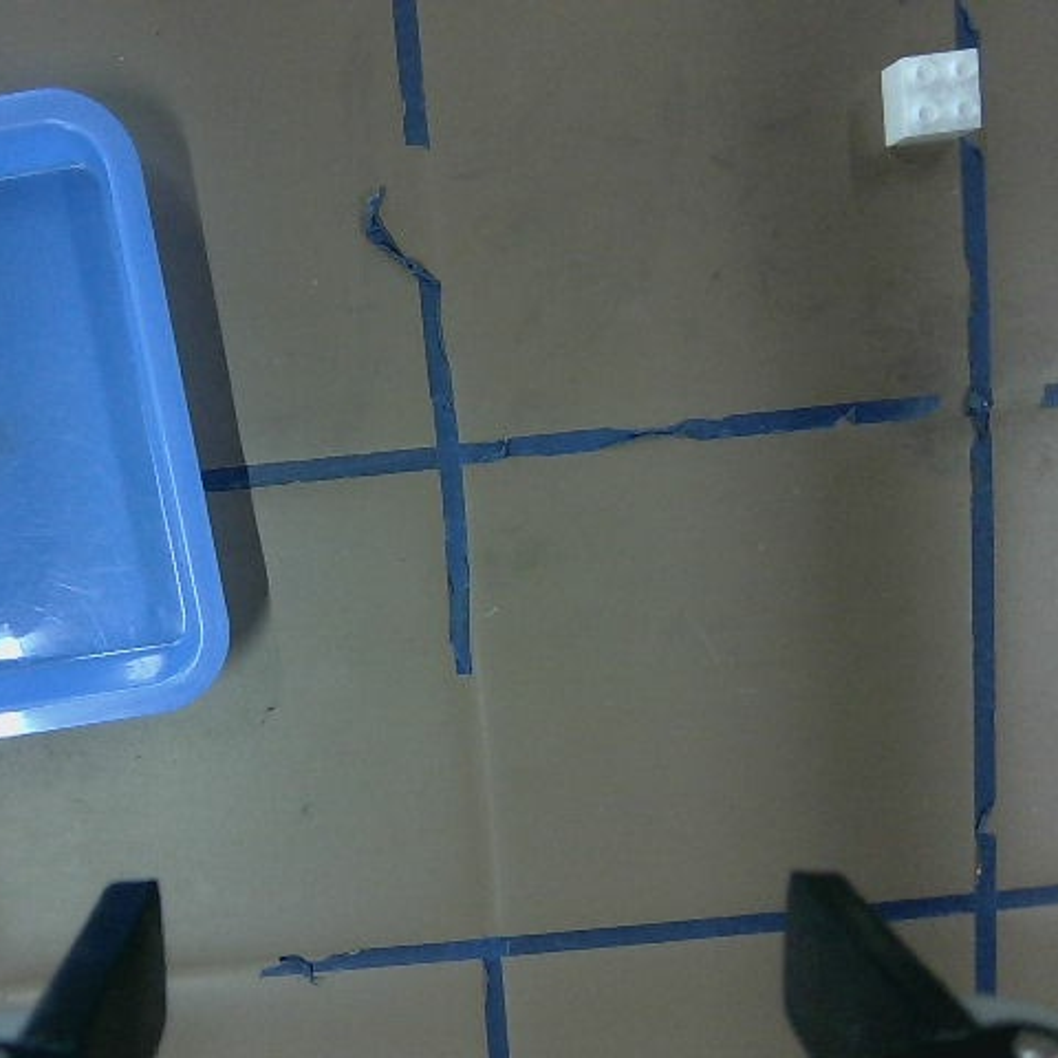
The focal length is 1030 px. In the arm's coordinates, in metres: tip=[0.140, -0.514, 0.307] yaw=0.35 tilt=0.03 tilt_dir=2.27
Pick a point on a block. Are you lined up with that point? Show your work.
Block: at (929, 89)
Spot straight below the gripper: (428, 600)
Error right in the picture: about 0.208 m
Error up in the picture: about 0.211 m
Picture right, in the arm's axes = (cos(yaw), sin(yaw)) = (cos(0.35), sin(0.35)) = (0.939, 0.343)
Picture up, in the arm's axes = (-sin(yaw), cos(yaw)) = (-0.343, 0.939)
Move = error right * picture right + error up * picture up = 0.208 * (0.939, 0.343) + 0.211 * (-0.343, 0.939) = (0.123, 0.269) m
Target = tip + move = (0.140, -0.514) + (0.123, 0.269) = (0.263, -0.245) m
Distance to move = sqrt(0.123^2 + 0.269^2) = 0.296 m
Lined up (within 0.02 m)? 0.296 >= 0.02, so no
